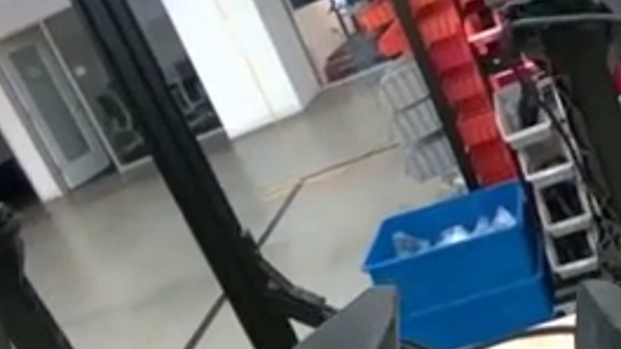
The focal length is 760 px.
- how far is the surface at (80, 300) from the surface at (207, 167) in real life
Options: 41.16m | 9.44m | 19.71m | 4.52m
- 4.52m
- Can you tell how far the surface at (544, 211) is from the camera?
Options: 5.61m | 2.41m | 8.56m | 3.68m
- 2.41m
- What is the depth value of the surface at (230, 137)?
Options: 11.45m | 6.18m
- 6.18m
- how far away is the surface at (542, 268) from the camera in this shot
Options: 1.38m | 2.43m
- 2.43m
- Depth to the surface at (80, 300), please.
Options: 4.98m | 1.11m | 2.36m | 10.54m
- 4.98m
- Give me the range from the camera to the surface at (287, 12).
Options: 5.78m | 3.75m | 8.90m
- 5.78m
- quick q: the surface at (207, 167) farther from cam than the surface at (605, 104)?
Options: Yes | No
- Yes
